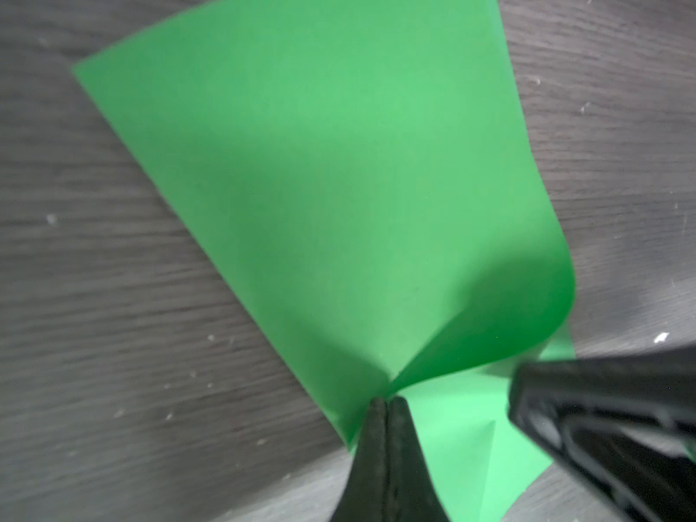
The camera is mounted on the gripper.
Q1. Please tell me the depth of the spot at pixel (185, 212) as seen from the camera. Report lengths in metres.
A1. 0.071 m.

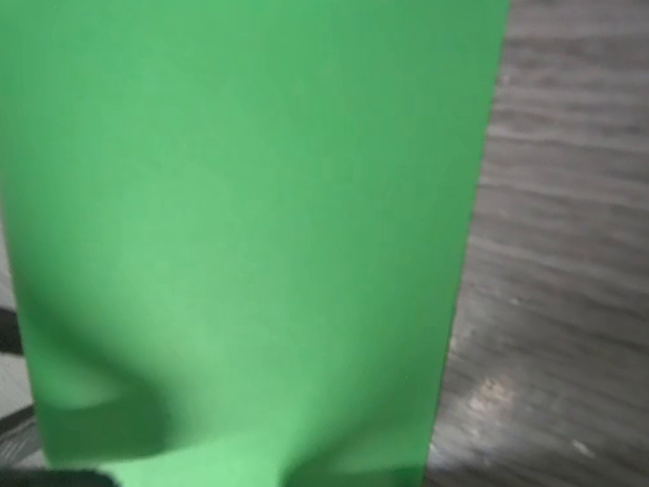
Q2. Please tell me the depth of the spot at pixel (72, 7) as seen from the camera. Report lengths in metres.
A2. 0.070 m.

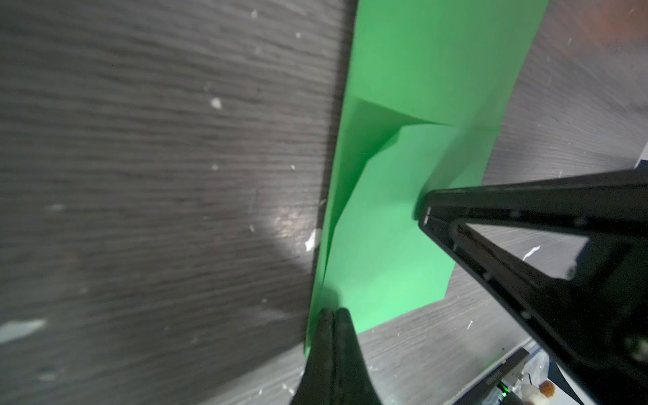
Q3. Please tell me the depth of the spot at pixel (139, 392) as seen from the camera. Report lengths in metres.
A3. 0.067 m.

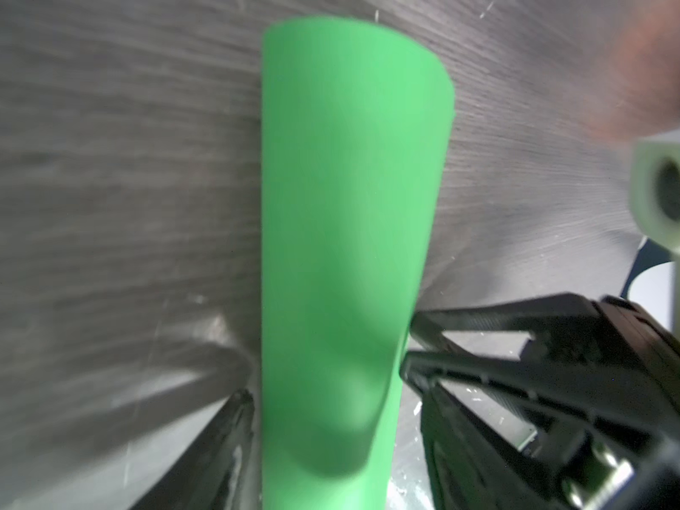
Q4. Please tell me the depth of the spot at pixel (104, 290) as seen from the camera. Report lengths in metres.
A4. 0.070 m.

